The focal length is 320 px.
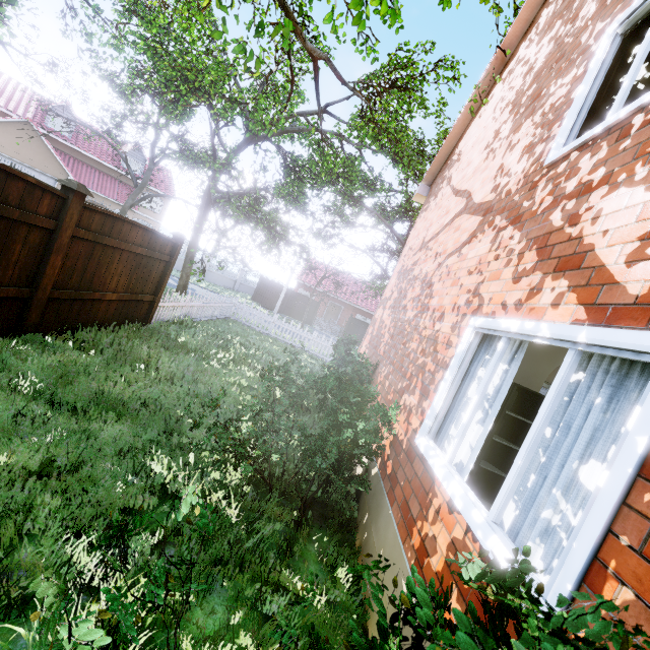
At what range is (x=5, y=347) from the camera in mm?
4105

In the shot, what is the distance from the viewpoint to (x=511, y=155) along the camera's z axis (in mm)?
4227

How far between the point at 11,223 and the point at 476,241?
5.79 meters

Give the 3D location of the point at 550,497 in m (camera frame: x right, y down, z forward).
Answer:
(1.25, 0.95, 1.79)

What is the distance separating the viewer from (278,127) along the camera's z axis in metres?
9.77

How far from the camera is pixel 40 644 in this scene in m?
0.84

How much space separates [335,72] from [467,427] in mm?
9282

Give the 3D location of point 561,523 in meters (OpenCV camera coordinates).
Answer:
(1.22, 1.03, 1.68)

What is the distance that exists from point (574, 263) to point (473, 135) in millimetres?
6086

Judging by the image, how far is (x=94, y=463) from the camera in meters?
2.97

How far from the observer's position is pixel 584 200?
238 centimetres

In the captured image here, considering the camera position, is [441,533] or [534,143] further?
[534,143]

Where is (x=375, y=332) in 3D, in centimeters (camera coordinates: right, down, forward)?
(128, 19, 827)

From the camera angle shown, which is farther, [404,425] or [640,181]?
[404,425]

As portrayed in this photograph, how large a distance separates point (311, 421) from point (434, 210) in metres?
5.51

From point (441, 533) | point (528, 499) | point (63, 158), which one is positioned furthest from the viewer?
point (63, 158)

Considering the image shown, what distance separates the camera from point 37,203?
4.20 meters

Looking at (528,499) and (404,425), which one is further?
(404,425)

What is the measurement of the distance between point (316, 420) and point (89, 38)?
26180 millimetres

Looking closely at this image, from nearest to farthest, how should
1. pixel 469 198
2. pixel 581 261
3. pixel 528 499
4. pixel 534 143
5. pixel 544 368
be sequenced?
pixel 528 499 → pixel 581 261 → pixel 534 143 → pixel 544 368 → pixel 469 198

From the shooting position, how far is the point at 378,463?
13.6 ft

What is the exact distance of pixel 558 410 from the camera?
78.9 inches

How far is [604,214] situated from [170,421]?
4794mm
